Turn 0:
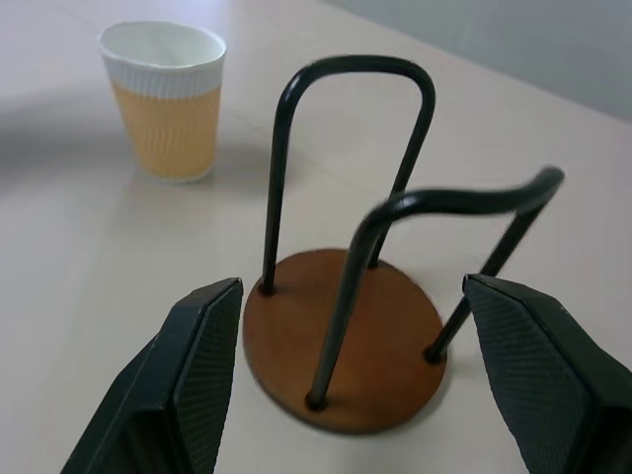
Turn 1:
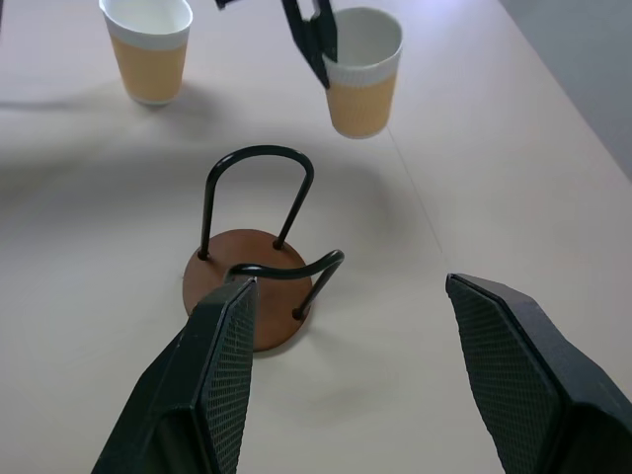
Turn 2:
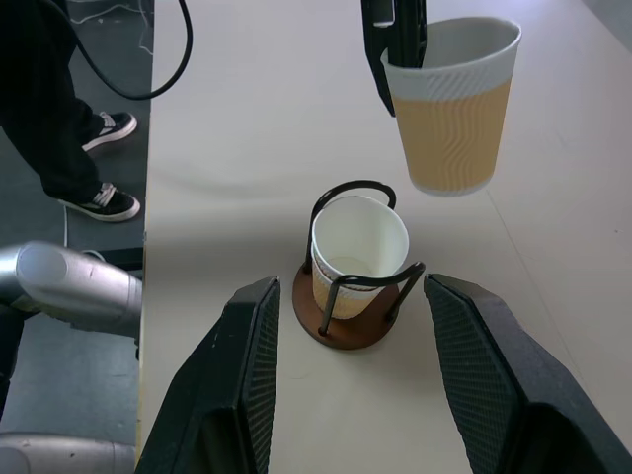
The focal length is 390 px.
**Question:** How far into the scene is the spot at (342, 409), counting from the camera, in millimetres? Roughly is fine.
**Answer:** 326

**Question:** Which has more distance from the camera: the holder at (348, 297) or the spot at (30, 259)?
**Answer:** spot at (30, 259)

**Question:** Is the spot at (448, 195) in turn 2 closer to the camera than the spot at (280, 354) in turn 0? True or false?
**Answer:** False

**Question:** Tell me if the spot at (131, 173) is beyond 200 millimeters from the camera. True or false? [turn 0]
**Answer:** True

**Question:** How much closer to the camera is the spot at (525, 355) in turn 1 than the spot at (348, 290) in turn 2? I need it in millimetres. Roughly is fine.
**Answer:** 216

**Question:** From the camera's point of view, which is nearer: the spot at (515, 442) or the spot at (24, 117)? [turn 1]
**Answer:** spot at (515, 442)

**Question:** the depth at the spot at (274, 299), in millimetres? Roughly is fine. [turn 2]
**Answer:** 90

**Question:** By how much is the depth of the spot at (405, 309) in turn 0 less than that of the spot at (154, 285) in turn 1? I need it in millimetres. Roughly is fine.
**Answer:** 75

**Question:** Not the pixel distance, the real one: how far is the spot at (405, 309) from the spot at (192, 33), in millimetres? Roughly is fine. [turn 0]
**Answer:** 228

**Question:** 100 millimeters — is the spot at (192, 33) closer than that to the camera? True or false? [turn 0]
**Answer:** False

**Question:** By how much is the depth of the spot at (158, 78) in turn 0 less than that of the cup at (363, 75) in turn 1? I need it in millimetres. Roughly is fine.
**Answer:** 81

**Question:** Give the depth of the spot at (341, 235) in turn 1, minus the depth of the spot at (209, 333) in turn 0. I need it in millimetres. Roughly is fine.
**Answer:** 293

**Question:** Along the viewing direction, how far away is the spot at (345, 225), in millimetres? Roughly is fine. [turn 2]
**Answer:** 332

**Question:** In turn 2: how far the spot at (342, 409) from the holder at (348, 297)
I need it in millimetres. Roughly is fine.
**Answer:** 103

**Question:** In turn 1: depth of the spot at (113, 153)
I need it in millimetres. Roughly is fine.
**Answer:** 341

